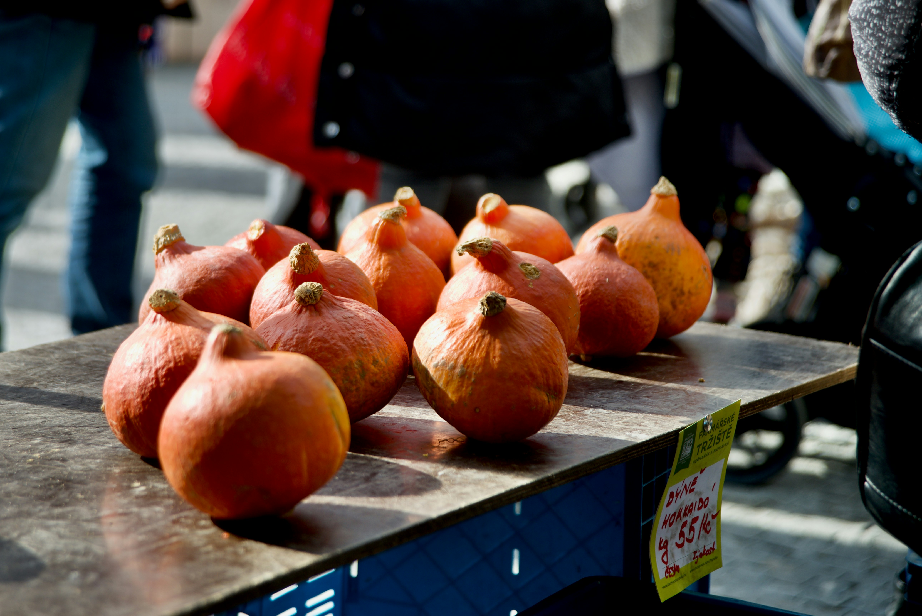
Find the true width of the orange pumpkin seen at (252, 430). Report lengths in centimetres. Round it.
I'd put it at 15 cm.
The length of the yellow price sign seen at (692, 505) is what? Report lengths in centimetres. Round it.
Approximately 19 cm.
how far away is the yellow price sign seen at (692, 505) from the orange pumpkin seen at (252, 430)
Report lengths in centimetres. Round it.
Estimated: 55 cm.
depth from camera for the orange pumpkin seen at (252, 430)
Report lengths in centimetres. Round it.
Looks like 107 cm.
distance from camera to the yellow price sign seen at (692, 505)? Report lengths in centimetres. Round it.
143 cm, roughly.
